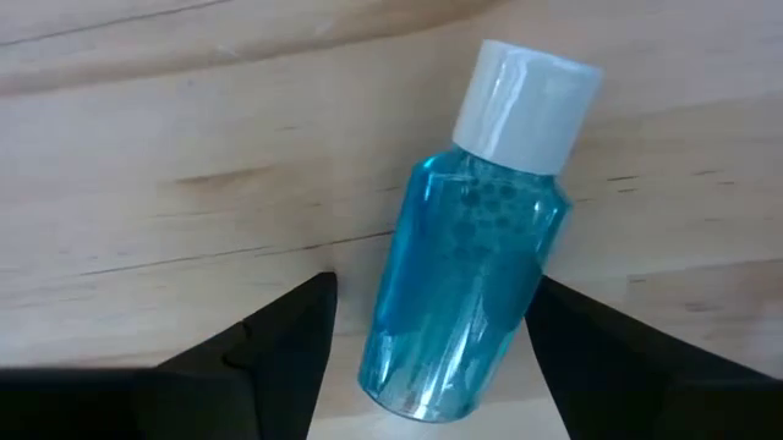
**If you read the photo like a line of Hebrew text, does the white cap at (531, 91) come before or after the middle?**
before

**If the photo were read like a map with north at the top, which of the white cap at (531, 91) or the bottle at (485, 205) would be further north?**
the white cap

